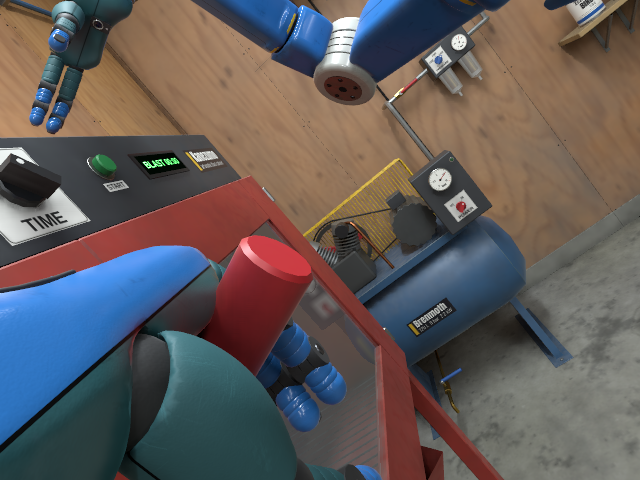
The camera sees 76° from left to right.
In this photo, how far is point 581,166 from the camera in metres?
2.044

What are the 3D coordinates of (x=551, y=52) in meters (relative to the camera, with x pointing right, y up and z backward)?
(1.094, 0.886, -1.932)

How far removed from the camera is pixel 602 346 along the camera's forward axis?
1581 millimetres

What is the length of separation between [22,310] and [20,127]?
1459 millimetres

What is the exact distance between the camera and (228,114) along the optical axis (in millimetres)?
2173

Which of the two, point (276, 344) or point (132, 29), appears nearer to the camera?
point (276, 344)

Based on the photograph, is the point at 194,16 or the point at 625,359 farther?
the point at 194,16

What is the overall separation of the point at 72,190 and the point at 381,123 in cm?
187.9

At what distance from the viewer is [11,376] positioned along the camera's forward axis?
5.5 centimetres

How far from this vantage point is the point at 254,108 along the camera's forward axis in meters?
2.150

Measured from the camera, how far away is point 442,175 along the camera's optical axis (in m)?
1.483

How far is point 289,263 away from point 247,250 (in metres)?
0.013

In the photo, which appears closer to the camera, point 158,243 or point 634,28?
point 158,243

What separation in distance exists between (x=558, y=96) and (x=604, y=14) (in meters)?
0.370

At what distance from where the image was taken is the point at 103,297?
7.9 centimetres

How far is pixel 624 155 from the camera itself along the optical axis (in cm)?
200.9

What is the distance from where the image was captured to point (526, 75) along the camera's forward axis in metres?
1.968

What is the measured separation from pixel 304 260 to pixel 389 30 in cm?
45.3

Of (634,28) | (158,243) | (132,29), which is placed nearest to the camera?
(158,243)

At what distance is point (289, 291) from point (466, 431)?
1888 mm

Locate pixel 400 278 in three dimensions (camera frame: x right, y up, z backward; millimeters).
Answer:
(344, -165, -1748)

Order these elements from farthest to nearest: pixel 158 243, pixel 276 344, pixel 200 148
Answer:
pixel 200 148 > pixel 158 243 > pixel 276 344

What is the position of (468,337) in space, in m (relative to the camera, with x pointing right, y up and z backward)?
(0.818, -0.537, -2.253)
